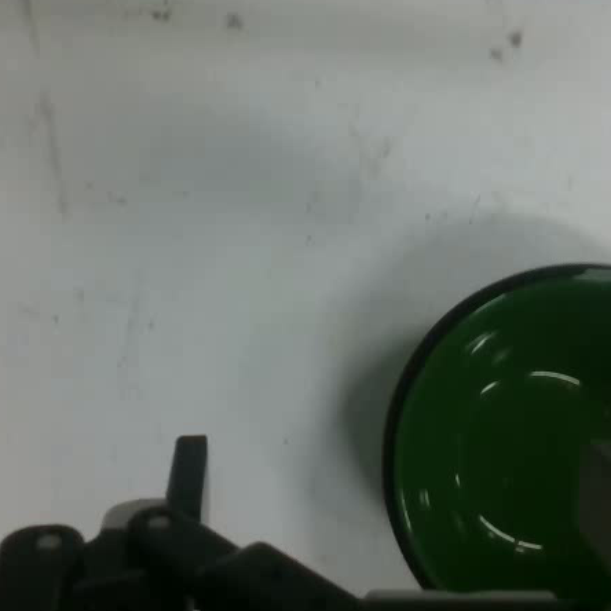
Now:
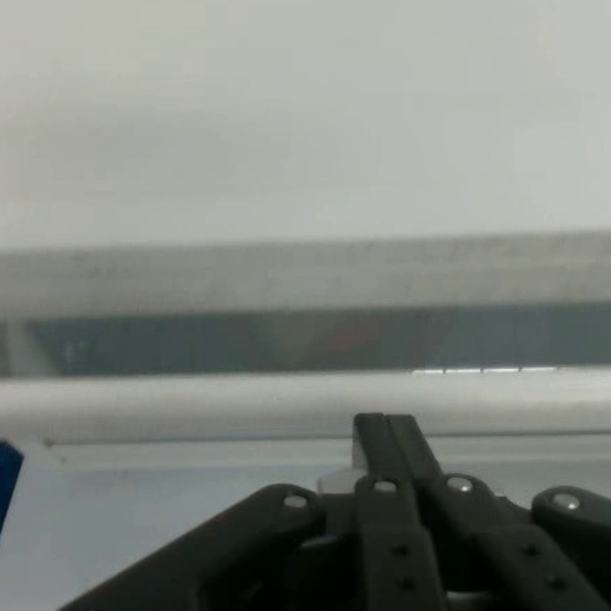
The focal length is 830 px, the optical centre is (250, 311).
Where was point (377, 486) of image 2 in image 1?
on the gripper
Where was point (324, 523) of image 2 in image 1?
on the gripper
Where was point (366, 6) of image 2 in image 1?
out of view
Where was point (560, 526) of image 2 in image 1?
on the gripper
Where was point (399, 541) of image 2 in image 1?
on the gripper
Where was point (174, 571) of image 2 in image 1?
on the gripper
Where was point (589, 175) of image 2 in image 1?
out of view
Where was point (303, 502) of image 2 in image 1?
on the gripper
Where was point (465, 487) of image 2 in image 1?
on the gripper
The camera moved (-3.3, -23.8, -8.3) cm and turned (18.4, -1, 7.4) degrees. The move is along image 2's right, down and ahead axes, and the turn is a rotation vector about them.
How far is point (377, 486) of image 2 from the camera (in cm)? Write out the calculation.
Same point in image 1: it moves with the camera, so can't triangulate
Depth ≈ 13.7 cm
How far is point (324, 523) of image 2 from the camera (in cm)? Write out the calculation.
Same point in image 1: it moves with the camera, so can't triangulate
Depth ≈ 13.2 cm
